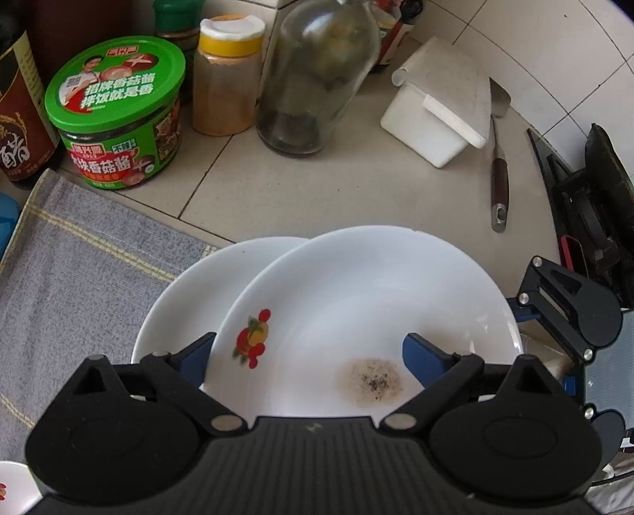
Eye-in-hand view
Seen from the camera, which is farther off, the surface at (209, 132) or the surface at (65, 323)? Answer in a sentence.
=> Measured from the camera, the farther of the surface at (209, 132) and the surface at (65, 323) is the surface at (209, 132).
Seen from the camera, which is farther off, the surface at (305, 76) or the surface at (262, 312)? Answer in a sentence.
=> Measured from the camera, the farther of the surface at (305, 76) and the surface at (262, 312) is the surface at (305, 76).
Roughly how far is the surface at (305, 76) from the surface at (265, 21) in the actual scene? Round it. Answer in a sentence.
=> The real-world distance between the surface at (305, 76) and the surface at (265, 21) is approximately 0.07 meters.
